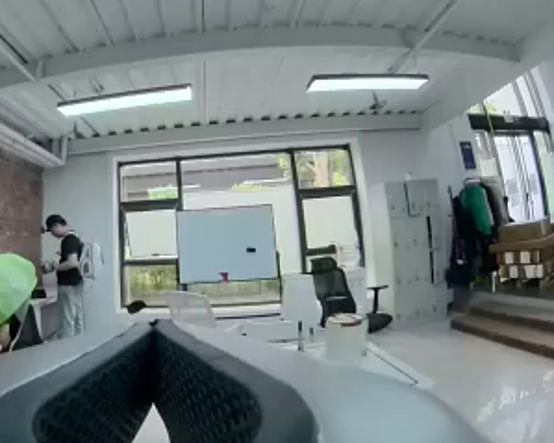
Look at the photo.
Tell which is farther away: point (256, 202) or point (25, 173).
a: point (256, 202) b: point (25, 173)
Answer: a
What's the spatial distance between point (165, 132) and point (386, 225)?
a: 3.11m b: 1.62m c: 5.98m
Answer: a
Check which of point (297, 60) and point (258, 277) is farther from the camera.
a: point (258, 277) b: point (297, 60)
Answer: a
